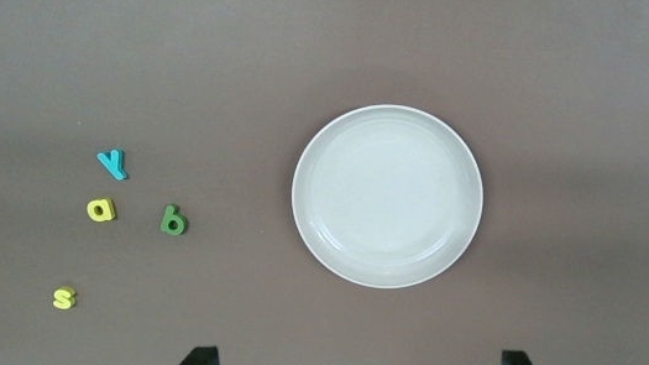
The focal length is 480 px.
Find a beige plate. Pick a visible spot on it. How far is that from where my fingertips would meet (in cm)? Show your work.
Where the fingertips would meet: pixel (364, 360), depth ≈ 16.4 cm
Beige plate: pixel (387, 196), depth ≈ 51.8 cm
Forward = object depth − fingertip depth = 51.8 − 16.4 = 35.4 cm
Right of the fingertips ≈ 0.1 cm
Down from the fingertips ≈ -4.9 cm
Straight-line distance = √(forward² + right² + down²) = √(35.4² + 0.1² + (-4.9)²) = 35.7 cm
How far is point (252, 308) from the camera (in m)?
0.559
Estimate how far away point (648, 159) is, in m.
0.510
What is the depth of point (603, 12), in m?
0.475
